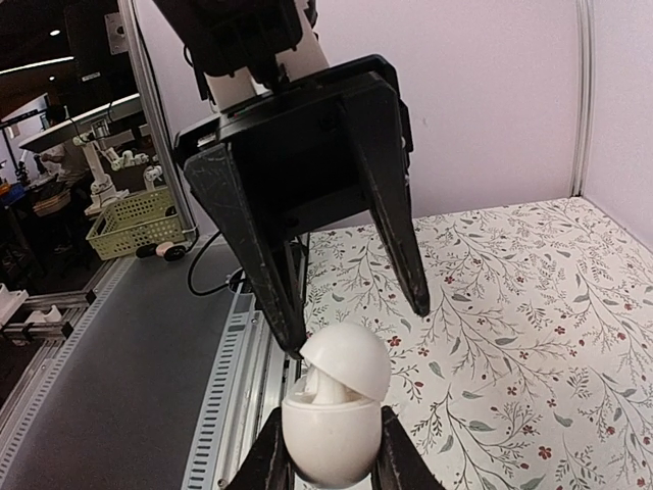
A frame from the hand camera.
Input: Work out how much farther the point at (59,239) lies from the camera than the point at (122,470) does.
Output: approximately 249.7 centimeters
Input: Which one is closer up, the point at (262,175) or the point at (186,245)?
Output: the point at (262,175)
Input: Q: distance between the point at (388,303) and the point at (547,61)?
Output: approximately 67.4 centimeters
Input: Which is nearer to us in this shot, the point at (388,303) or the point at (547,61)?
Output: the point at (388,303)
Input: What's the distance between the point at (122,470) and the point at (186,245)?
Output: approximately 57.0 centimeters
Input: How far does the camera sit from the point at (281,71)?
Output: approximately 14.9 centimeters
